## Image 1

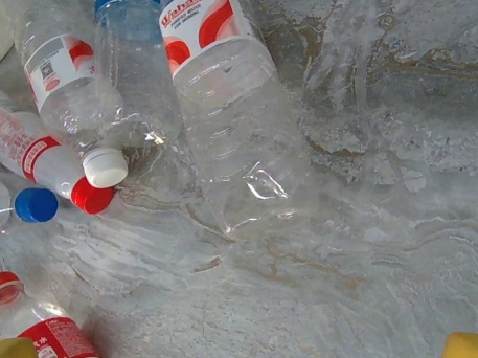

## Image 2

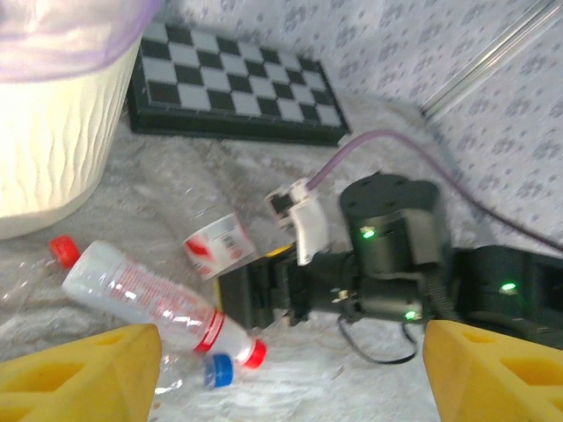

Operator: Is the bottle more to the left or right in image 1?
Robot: left
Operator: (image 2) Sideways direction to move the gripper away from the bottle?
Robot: right
